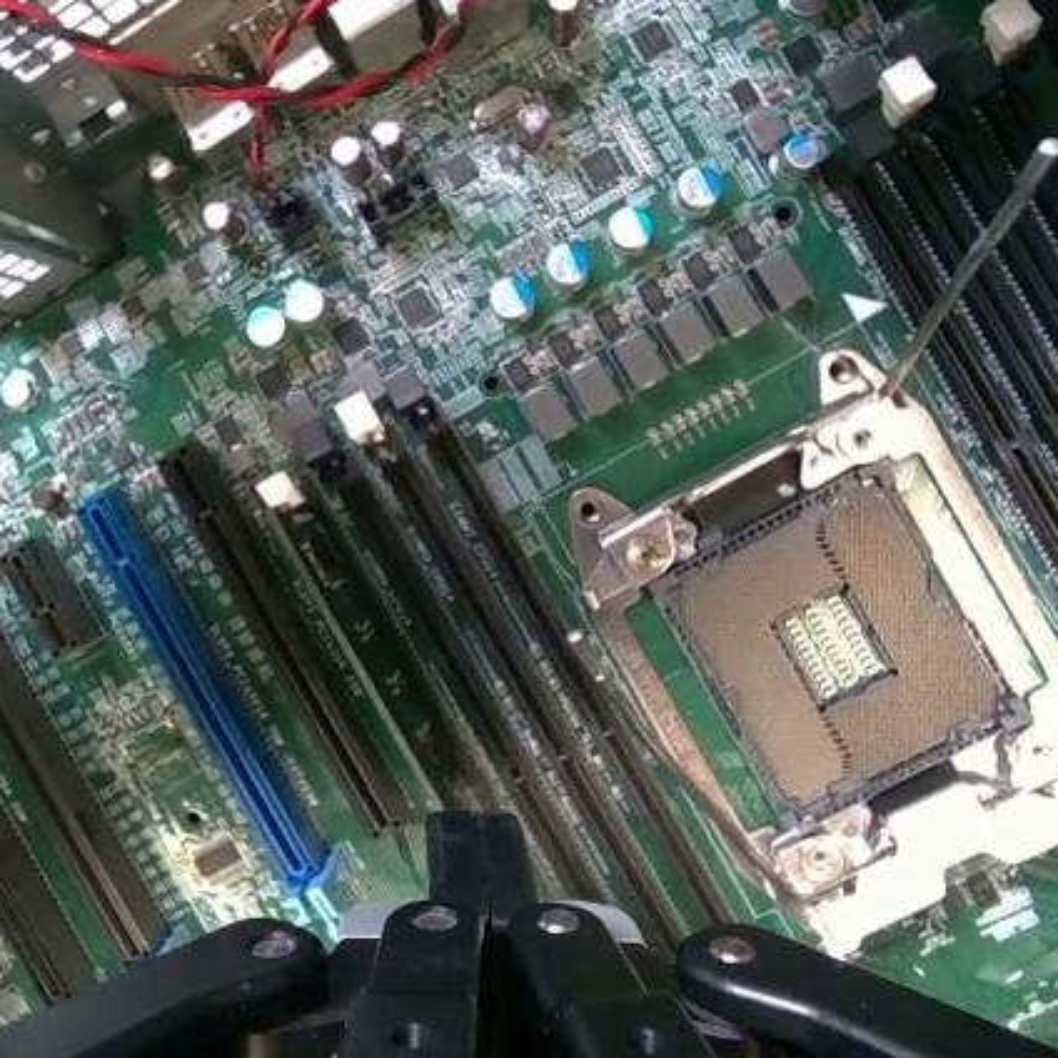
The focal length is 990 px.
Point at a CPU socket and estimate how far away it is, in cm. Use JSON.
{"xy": [834, 647], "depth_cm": 19.7}
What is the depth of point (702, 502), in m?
0.20
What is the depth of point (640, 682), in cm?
20.1
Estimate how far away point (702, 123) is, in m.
0.20
